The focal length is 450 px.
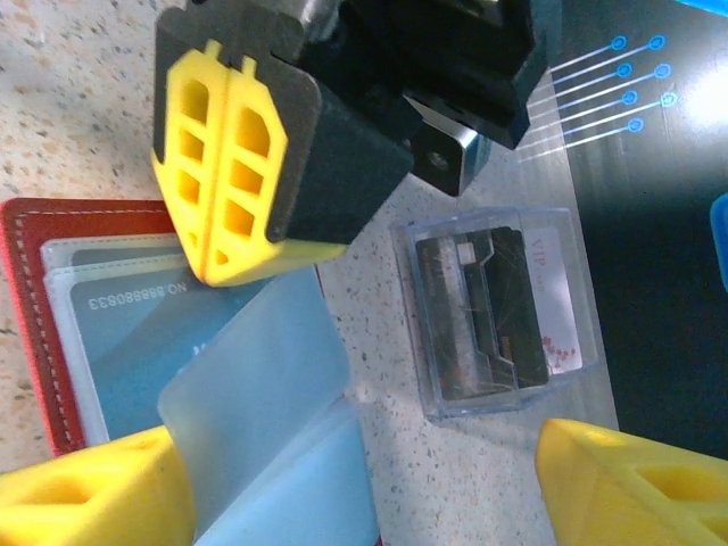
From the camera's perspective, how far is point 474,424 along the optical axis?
27.7 cm

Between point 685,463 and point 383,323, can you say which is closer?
point 685,463

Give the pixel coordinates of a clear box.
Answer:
(502,317)

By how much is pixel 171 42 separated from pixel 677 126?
2.058 feet

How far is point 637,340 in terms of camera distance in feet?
1.91

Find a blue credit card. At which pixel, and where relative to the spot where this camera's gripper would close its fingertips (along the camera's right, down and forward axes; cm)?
(137,341), offset (-6.1, -1.8, 2.3)

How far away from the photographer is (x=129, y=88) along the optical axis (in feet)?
0.44

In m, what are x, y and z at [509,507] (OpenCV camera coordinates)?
(0.096, 0.154, 0.295)

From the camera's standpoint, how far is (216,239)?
0.385 feet

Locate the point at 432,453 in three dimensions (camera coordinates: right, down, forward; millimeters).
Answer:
(35, 93, 235)

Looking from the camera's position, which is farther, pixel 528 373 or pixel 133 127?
pixel 528 373

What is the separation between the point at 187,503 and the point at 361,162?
82 millimetres

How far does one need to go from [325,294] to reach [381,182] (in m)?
0.07

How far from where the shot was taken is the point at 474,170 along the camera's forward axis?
17.4cm

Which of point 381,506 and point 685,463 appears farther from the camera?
point 381,506

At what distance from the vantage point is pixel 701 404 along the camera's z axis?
0.55m

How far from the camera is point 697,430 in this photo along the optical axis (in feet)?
1.80

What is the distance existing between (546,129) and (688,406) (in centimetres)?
39.1

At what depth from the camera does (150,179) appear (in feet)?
0.45
